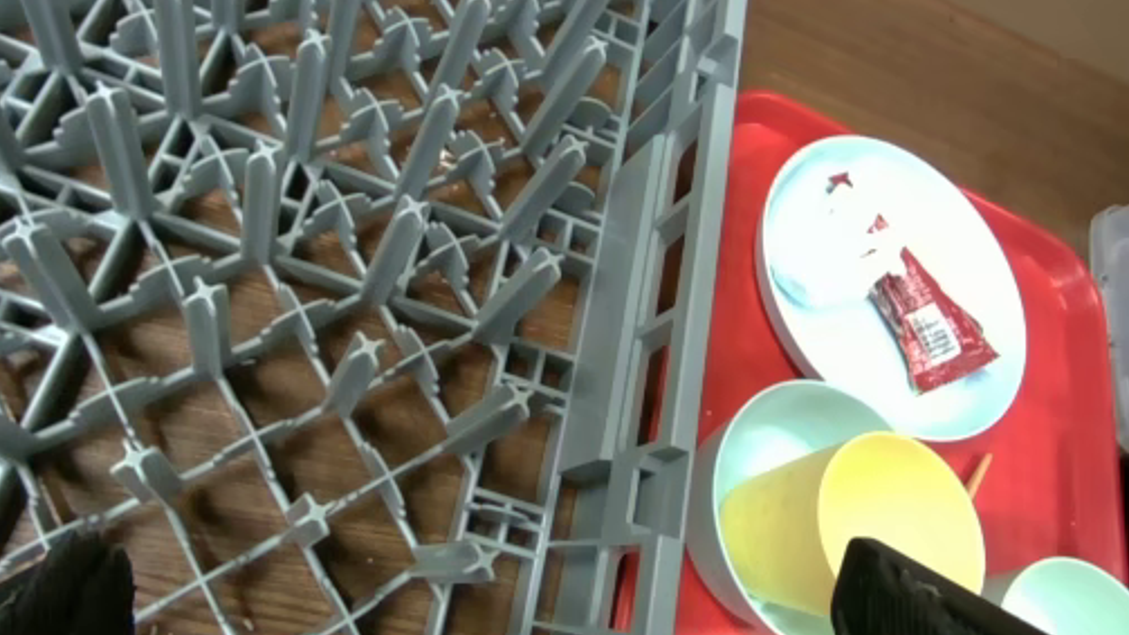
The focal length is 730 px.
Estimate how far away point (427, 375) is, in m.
0.303
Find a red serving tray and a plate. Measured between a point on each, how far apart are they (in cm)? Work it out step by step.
Red serving tray: at (1049, 501), depth ≈ 41.8 cm
Plate: at (838, 342), depth ≈ 40.2 cm
Difference in the image plane ≈ 16.2 cm
Depth difference = 41.8 - 40.2 = 1.6 cm
Distance = √(difference in the image plane² + depth difference²) = √(16.2² + 1.6²) = 16.3 cm
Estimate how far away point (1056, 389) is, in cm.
45.1
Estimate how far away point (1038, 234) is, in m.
0.473
